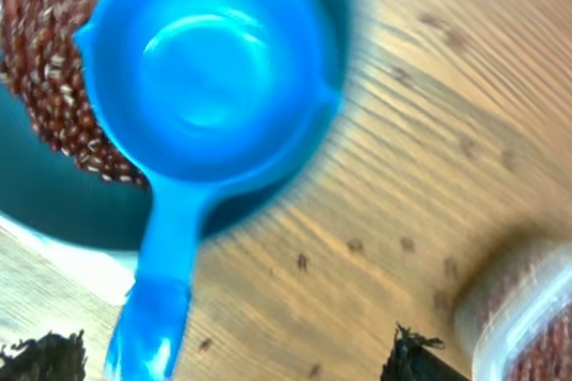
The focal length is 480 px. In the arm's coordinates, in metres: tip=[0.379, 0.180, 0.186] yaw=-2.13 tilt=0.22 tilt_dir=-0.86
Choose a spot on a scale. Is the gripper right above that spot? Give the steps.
Scale: at (104, 272)
Spot straight below the gripper: (223, 227)
Gap right in the picture ≈ -0.066 m
Gap up in the picture ≈ -0.052 m
Picture right, in the arm's axes = (cos(yaw), sin(yaw)) = (cos(-2.13), sin(-2.13)) = (-0.531, -0.848)
Picture up, in the arm's axes = (-sin(yaw), cos(yaw)) = (0.848, -0.531)
Move = gap right × picture right + gap up × picture up = -0.066 × (-0.531, -0.848) + (-0.052) × (0.848, -0.531) = (-0.009, 0.084) m
New position = tip + move = (0.379, 0.180) + (-0.009, 0.084) = (0.370, 0.264) m
Length of the move = √((-0.009)² + 0.084²) = 0.084 m
Lined up (within 0.02 m)? 0.084 ≥ 0.02, so no
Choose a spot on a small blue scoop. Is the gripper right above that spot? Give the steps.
Small blue scoop: at (202, 41)
Spot straight below the gripper: (223, 227)
Gap right in the picture ≈ -0.008 m
Gap up in the picture ≈ 0.073 m
Picture right, in the arm's axes = (cos(yaw), sin(yaw)) = (cos(-2.13), sin(-2.13)) = (-0.531, -0.848)
Picture up, in the arm's axes = (-sin(yaw), cos(yaw)) = (0.848, -0.531)
Move = gap right × picture right + gap up × picture up = -0.008 × (-0.531, -0.848) + 0.073 × (0.848, -0.531) = (0.066, -0.032) m
New position = tip + move = (0.379, 0.180) + (0.066, -0.032) = (0.445, 0.148) m
Length of the move = √(0.066² + (-0.032)²) = 0.073 m
Lined up (within 0.02 m)? 0.073 ≥ 0.02, so no
